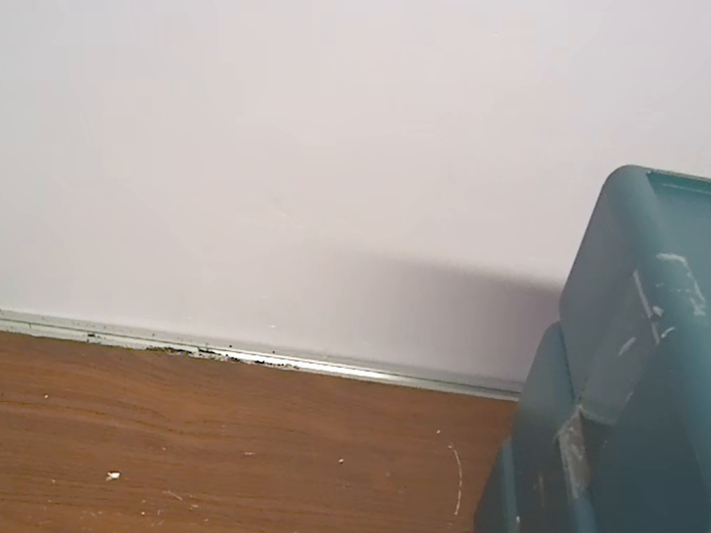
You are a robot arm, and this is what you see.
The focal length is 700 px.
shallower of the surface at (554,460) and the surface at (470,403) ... the surface at (554,460)
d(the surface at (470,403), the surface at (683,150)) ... 213 millimeters
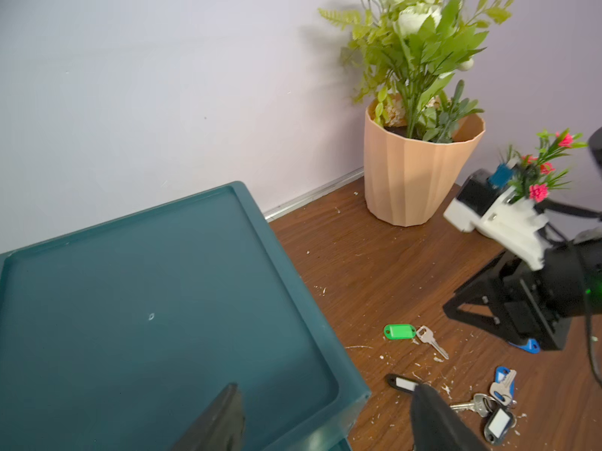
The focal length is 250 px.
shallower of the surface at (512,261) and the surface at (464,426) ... the surface at (464,426)
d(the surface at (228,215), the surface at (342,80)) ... 372 millimeters
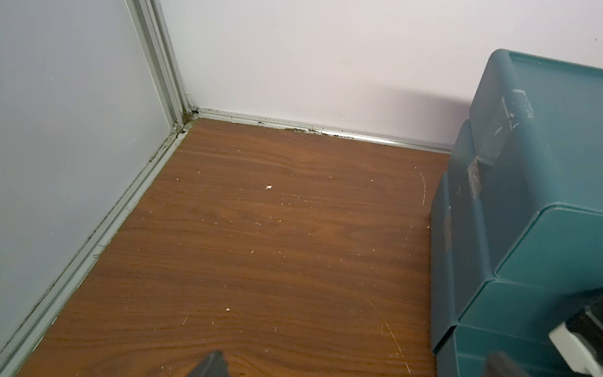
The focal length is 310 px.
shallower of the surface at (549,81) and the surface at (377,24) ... the surface at (549,81)
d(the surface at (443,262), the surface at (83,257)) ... 425 millimeters
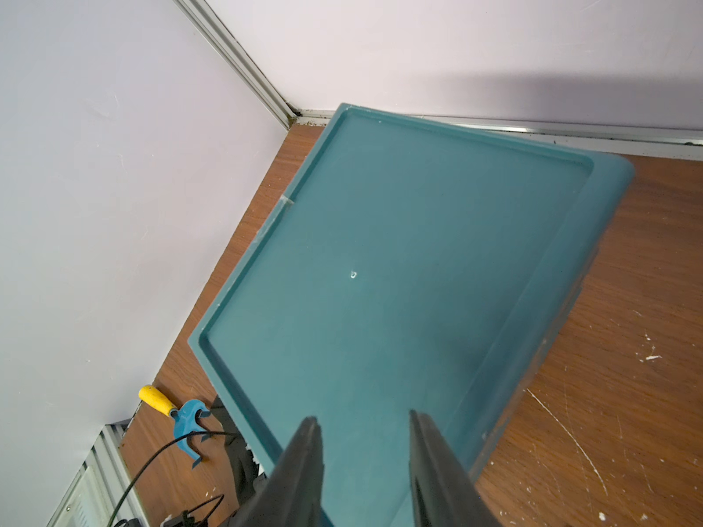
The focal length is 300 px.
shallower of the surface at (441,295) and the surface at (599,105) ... the surface at (441,295)
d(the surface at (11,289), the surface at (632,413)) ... 790 millimeters
